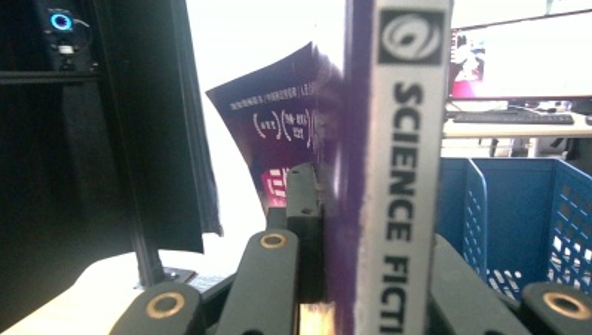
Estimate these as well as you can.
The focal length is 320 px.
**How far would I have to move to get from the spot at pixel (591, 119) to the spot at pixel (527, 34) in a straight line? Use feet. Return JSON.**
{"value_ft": 1.6}

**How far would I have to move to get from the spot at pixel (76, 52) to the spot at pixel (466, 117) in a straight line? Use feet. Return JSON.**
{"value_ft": 5.7}

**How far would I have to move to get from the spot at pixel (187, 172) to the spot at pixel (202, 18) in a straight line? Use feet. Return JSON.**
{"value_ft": 3.1}

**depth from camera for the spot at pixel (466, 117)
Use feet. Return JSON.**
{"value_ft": 5.1}

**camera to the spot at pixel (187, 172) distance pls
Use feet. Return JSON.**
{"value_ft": 5.0}

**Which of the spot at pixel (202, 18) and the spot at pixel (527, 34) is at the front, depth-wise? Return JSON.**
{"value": "spot at pixel (527, 34)"}

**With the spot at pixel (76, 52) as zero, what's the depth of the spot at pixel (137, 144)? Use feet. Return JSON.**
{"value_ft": 0.7}

